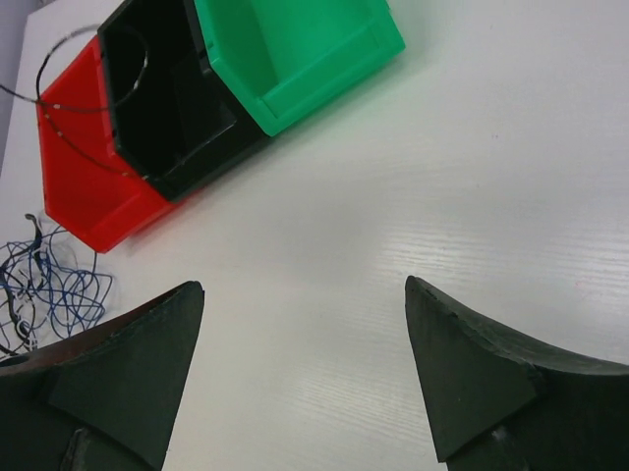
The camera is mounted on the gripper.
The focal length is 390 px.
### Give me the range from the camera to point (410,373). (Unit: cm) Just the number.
25.3

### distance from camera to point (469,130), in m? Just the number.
0.252

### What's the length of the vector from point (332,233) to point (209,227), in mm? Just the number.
136

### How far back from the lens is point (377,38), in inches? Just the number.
9.9

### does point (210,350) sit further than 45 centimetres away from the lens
Nope

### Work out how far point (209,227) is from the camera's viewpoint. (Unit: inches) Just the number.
14.6

